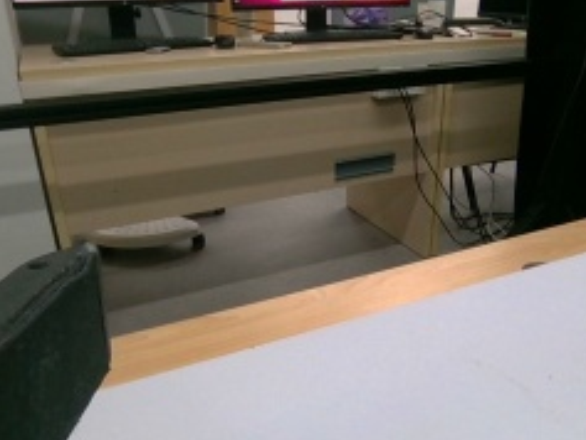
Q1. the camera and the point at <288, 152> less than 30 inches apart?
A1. No.

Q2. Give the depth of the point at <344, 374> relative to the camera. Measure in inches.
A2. I'd say 15.8 inches.

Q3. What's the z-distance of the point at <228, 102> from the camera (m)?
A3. Estimated at 1.074 metres.

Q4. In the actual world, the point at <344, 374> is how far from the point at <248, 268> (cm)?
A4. Around 140.5 centimetres.

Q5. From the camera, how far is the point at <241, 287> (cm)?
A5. Around 166.7 centimetres.

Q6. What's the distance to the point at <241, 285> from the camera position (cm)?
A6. It's roughly 168.9 centimetres from the lens.

